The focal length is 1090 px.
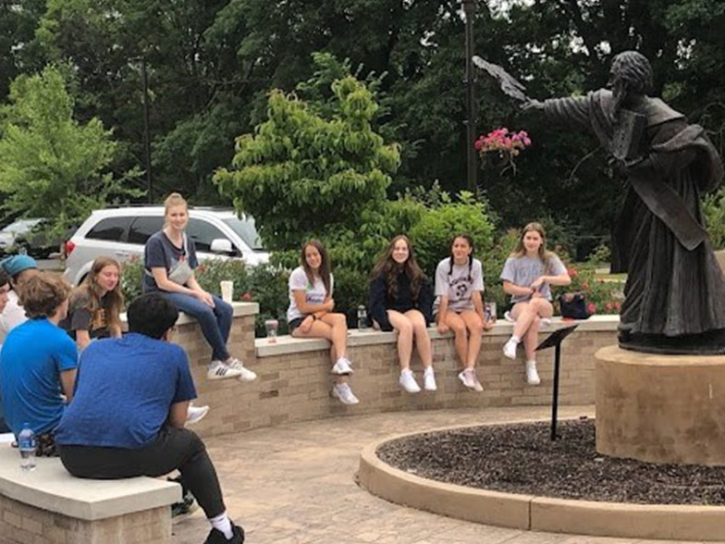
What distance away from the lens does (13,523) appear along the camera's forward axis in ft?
18.2

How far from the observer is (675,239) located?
7557 mm

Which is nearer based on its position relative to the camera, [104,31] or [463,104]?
[463,104]

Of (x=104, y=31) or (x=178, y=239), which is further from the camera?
(x=104, y=31)

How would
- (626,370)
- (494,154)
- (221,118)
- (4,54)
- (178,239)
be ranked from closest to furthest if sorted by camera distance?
(626,370)
(178,239)
(494,154)
(221,118)
(4,54)

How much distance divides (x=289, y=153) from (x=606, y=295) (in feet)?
14.0

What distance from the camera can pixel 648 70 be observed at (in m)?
7.67

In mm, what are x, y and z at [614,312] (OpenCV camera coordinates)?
(2944, 471, 12804)

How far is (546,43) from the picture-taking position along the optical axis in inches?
1411

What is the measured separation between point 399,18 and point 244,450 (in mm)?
27540

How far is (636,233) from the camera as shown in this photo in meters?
7.87

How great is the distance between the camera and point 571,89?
1430 inches

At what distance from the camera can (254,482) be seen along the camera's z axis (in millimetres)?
7936

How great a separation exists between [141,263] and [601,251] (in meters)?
13.7

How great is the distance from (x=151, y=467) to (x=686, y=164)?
4.19 m

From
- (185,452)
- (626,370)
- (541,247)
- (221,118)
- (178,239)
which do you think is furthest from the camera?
(221,118)

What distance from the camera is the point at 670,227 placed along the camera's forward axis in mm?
7482

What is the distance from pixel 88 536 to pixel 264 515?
6.72 ft

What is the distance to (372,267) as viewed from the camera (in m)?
12.3

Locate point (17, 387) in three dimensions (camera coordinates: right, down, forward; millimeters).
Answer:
(-1948, 649, 6080)

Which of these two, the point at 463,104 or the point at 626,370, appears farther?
the point at 463,104

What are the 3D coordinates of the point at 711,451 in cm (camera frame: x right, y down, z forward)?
(228, 118, 717)

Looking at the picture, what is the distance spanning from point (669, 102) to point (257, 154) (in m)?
25.0
